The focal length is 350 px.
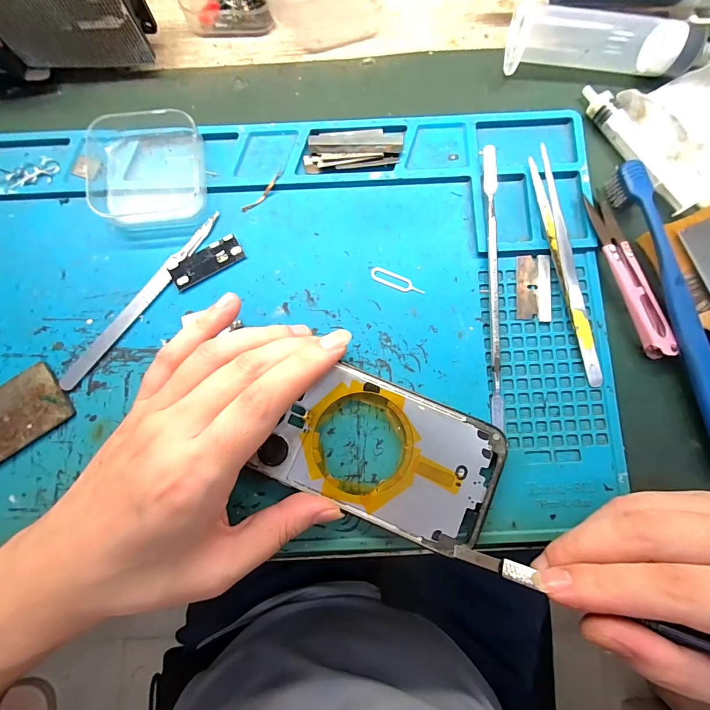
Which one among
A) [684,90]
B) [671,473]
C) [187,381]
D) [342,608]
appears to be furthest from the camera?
[342,608]

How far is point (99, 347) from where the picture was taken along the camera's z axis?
200 mm

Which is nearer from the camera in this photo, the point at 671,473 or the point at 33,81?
the point at 671,473

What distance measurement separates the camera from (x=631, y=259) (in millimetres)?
203

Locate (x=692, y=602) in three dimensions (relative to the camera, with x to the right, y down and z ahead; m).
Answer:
(0.123, 0.090, 0.127)

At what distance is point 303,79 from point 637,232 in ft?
0.746

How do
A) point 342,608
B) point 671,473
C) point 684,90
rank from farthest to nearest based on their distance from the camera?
point 342,608 > point 684,90 > point 671,473

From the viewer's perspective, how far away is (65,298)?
20.6 centimetres

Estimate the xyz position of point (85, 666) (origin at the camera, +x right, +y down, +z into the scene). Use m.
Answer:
(-0.685, 0.792, 0.884)

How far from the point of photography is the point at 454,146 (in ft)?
0.701

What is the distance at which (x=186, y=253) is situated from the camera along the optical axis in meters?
0.206

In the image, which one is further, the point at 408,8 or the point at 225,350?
the point at 408,8

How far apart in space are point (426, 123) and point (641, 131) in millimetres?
125

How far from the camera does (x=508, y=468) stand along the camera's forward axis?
0.191 metres

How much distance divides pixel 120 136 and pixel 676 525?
34.3 centimetres

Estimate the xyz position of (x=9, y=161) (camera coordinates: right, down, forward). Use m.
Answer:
(-0.211, -0.118, 0.212)

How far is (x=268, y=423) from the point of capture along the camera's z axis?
0.143m

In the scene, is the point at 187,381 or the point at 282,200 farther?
the point at 282,200

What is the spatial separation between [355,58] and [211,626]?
550 mm

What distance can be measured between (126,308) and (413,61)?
23.5cm

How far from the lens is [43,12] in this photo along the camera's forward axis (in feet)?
0.608

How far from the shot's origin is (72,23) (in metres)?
0.190

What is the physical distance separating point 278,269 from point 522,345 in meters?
0.149
